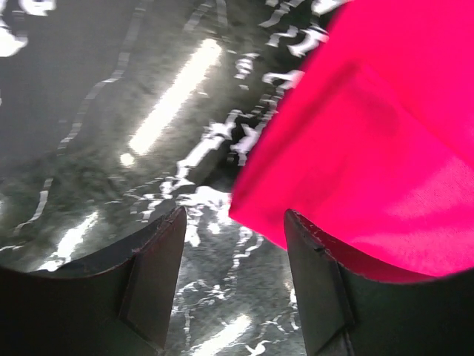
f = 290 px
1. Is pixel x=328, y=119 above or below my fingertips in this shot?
Above
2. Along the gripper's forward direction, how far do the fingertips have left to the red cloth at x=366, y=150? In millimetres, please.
Roughly 27mm
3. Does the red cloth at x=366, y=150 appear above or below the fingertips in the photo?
Above
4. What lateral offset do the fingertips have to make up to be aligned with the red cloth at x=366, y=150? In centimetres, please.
Right by 6.8cm
